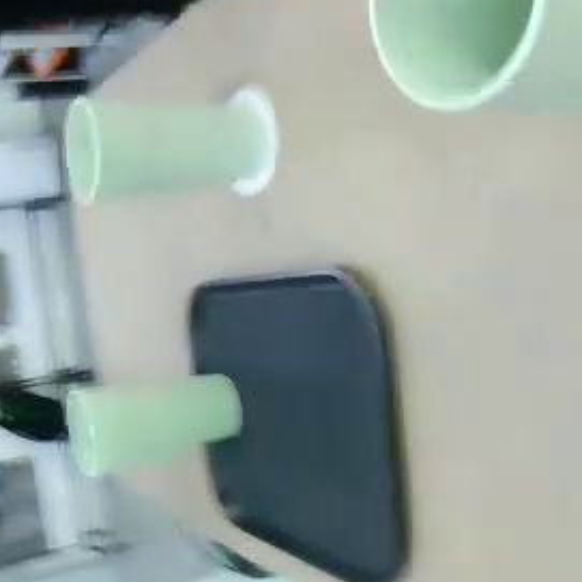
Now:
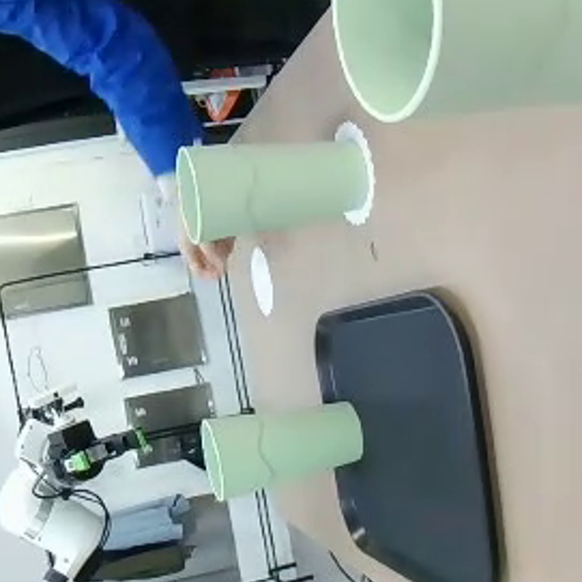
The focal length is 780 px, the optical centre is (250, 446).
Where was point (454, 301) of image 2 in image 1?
[366, 281]
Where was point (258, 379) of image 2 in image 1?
[114, 346]
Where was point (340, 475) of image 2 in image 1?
[212, 450]
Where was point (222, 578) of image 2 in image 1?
[29, 546]
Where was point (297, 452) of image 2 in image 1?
[164, 425]
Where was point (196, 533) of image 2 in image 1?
[6, 500]
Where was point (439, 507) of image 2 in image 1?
[332, 486]
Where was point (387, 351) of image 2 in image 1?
[277, 325]
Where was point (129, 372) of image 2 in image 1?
out of view
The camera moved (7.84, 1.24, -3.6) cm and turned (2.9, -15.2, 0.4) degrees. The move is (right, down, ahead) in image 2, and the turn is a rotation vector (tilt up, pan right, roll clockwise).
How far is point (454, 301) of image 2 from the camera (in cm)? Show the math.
Same point in image 1: (366, 281)
Lens distortion: too large to triangulate
Depth ≈ 56.6 cm
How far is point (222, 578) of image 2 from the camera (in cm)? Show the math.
Same point in image 1: (29, 546)
Lens distortion: too large to triangulate
Depth ≈ 457.7 cm
